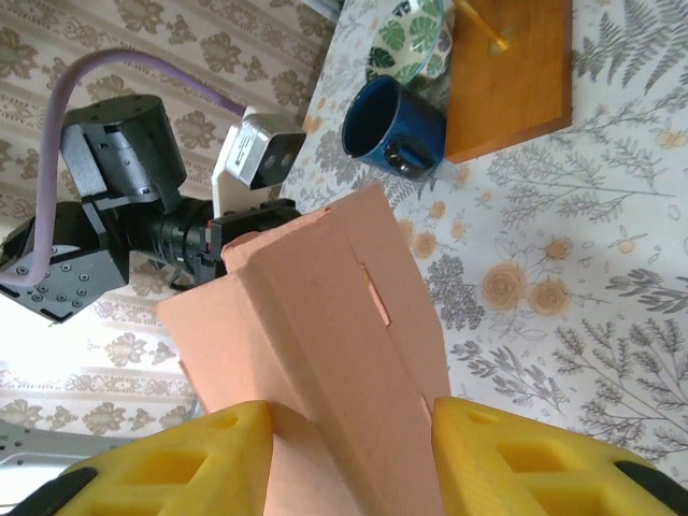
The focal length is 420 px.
1. What's the minimum gripper opening that fits around the blue mug at (396, 128)?
8.1 cm
2. how long the blue mug at (396, 128) in real life
11.6 cm
3. How far do you reckon the wooden board at (511, 65) is from the blue mug at (396, 128)?
11.9 cm
